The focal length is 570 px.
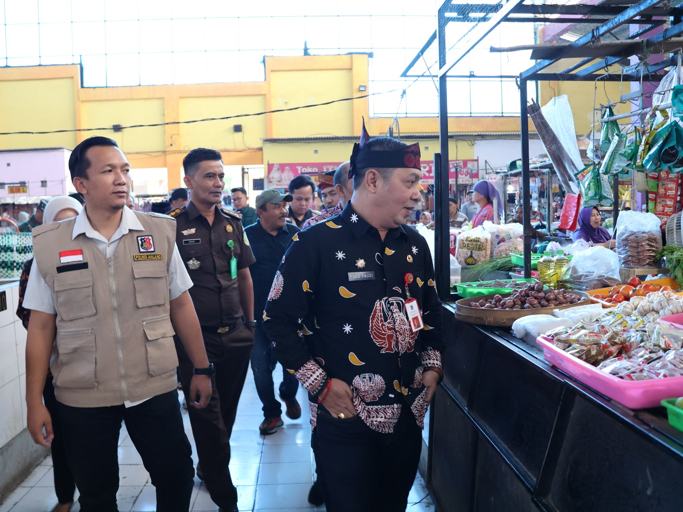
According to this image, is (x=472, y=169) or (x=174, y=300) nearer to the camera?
(x=174, y=300)

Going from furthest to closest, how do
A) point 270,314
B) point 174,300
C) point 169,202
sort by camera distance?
point 169,202 > point 174,300 > point 270,314

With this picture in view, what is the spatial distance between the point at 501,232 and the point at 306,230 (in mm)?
2741

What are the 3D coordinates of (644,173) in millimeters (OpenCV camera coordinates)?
(1854, -505, 3558)

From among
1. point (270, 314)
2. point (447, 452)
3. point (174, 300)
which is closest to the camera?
point (270, 314)

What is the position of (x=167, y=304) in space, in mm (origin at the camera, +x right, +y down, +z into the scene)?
(-738, 204, 2403)

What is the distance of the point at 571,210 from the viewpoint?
502 cm

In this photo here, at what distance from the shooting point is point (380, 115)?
22.8 m

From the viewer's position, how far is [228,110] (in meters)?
23.2

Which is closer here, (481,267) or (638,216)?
(638,216)

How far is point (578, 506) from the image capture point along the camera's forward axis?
1644 mm

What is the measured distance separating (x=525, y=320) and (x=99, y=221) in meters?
1.83

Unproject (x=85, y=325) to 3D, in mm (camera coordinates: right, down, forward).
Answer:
(-995, 270, 2203)

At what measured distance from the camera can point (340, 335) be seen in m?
2.08

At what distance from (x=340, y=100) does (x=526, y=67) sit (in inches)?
697

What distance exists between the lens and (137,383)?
2262mm

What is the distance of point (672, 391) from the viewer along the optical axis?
61.3 inches

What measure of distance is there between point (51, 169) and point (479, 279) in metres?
19.9

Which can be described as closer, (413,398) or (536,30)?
(413,398)

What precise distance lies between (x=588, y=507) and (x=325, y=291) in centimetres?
106

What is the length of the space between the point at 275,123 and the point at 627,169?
2091 cm

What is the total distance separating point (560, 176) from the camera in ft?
14.0

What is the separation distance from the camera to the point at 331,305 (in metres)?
2.10
